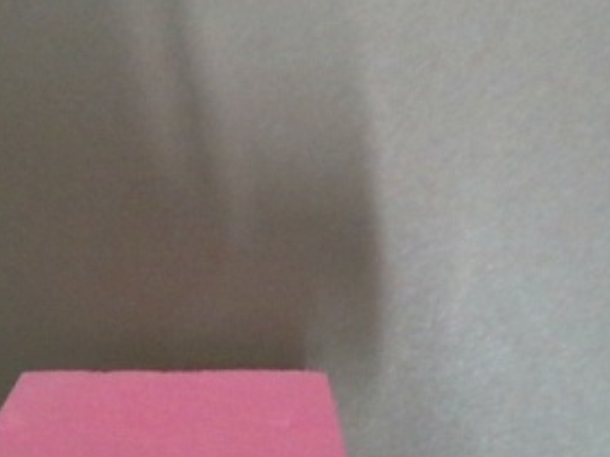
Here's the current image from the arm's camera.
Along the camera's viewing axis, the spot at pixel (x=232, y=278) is seventeen centimetres out.
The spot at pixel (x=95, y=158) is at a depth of seventeen centimetres.
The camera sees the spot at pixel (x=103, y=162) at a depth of seventeen centimetres.
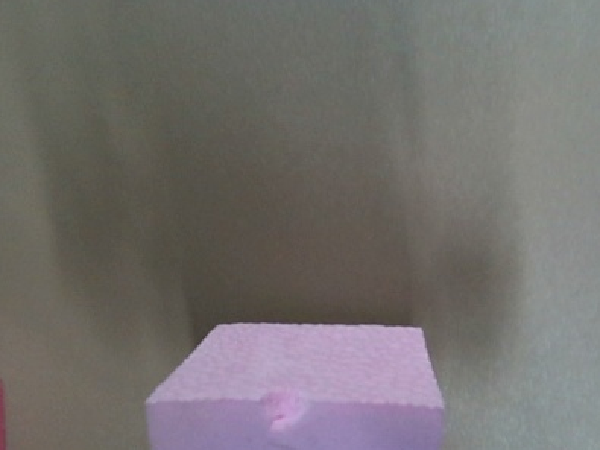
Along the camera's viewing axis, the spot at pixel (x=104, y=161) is nineteen centimetres out.
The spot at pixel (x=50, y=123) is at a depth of twenty centimetres.
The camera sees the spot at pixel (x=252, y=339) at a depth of fifteen centimetres.
